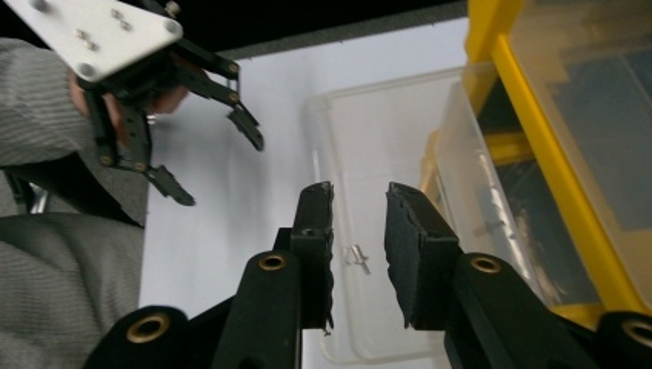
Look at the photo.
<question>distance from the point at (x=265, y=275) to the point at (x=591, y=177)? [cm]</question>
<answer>The distance is about 11.5 cm.</answer>
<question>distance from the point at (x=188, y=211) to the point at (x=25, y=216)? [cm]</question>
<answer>The distance is about 26.4 cm.</answer>
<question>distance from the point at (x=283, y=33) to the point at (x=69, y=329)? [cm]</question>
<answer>The distance is about 122.1 cm.</answer>
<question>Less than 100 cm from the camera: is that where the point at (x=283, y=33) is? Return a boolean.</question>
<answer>False</answer>
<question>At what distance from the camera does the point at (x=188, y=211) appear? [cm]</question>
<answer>37.1 cm from the camera.</answer>
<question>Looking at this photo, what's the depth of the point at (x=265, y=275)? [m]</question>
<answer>The camera is 0.067 m from the point at (x=265, y=275).</answer>
